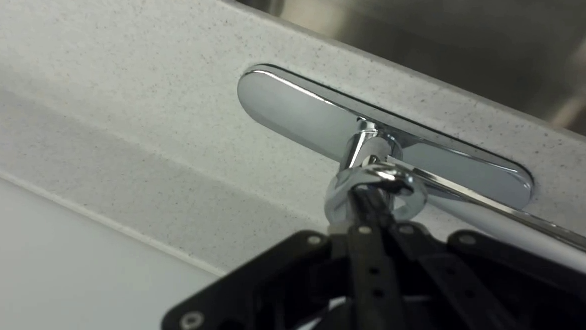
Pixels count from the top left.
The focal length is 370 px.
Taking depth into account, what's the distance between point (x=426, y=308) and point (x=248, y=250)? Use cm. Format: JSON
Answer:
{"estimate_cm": 29.5}
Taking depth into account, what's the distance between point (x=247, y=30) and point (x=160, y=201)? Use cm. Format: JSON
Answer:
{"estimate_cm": 20.4}
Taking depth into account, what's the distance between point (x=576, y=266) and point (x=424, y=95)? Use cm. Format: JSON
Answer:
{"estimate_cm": 14.5}
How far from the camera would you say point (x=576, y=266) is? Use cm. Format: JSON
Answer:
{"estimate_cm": 17.4}
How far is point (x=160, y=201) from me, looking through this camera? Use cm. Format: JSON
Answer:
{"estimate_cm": 38.8}
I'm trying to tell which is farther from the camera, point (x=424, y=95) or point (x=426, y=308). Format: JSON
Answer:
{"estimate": "point (x=424, y=95)"}
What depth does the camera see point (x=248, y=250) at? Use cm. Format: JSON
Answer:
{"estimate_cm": 37.3}
